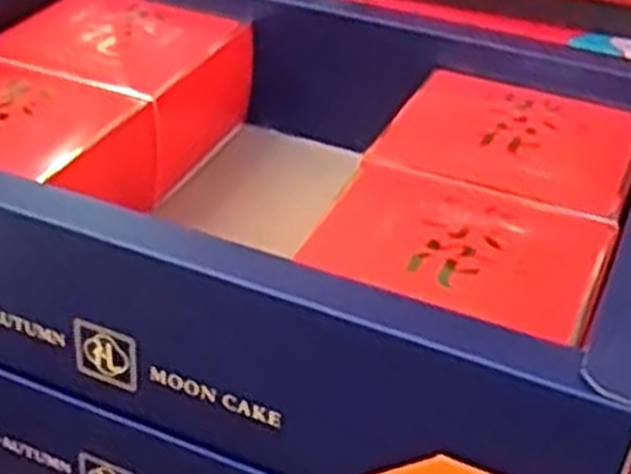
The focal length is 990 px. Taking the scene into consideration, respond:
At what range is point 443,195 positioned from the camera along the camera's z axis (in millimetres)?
403

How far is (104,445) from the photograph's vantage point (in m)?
0.388

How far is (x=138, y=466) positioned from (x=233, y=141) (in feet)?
0.724

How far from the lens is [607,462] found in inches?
11.63

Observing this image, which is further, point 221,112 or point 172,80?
point 221,112

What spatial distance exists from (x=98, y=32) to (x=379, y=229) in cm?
21.9

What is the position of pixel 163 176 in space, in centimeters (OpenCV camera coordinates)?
(-7.6, -3.0, 48.8)

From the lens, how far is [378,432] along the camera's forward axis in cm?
32.8

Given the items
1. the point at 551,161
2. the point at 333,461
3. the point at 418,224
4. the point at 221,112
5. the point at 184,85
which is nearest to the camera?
the point at 333,461

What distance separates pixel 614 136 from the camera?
17.82 inches

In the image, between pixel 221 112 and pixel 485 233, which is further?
pixel 221 112

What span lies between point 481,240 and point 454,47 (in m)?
0.172

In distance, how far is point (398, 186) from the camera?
40.6 cm

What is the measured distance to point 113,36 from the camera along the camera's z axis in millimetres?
512

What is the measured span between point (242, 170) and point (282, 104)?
0.052 m

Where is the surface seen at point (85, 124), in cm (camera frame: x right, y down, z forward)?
(-10.4, -5.1, 44.2)

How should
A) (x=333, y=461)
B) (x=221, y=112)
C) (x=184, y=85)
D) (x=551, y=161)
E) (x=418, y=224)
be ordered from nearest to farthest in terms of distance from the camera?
(x=333, y=461) < (x=418, y=224) < (x=551, y=161) < (x=184, y=85) < (x=221, y=112)

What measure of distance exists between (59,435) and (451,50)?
278mm

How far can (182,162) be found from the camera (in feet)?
1.668

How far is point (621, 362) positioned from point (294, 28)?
29.9cm

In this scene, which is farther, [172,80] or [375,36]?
[375,36]

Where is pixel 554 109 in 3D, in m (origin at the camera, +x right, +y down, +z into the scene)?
(0.110, -0.059, 0.473)

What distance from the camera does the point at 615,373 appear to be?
0.969ft
